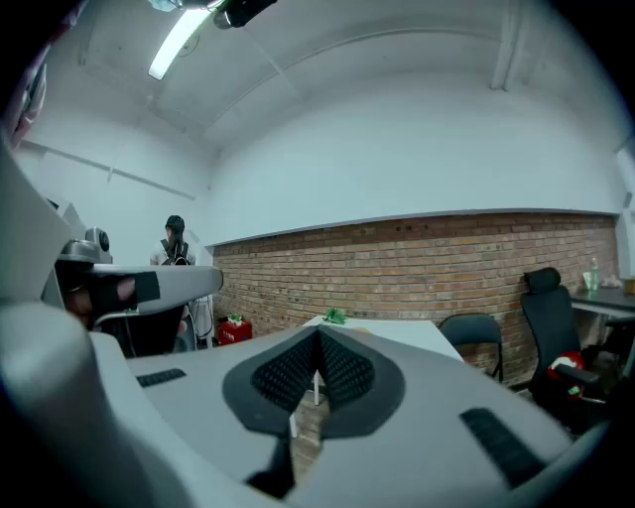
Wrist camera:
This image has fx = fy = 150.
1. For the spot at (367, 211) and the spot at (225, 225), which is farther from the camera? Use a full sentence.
Of the spot at (367, 211) and the spot at (225, 225), the more remote from the camera is the spot at (225, 225).
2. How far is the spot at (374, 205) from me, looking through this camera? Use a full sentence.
The spot at (374, 205) has a depth from the camera of 0.886 m.
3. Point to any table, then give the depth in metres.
(397, 332), 0.685 m
